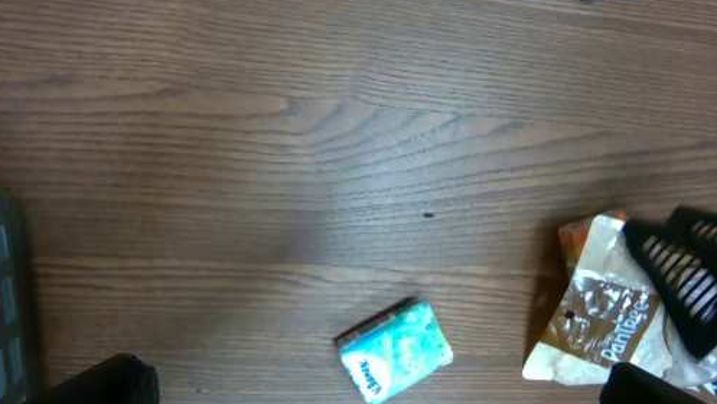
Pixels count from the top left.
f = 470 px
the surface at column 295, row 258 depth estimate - 35.4 centimeters.
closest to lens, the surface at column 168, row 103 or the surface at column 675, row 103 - The surface at column 168, row 103.
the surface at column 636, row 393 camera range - 8.1 centimeters.
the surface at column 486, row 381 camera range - 37.9 centimeters.
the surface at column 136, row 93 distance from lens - 33.6 centimeters.
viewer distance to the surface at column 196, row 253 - 34.4 centimeters.
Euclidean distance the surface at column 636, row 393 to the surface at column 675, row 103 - 40.7 centimeters.
